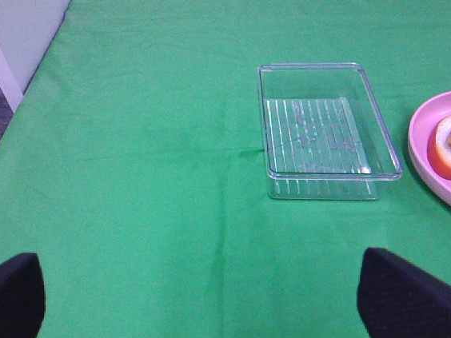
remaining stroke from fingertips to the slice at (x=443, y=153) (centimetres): 32.0
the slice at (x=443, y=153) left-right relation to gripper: right
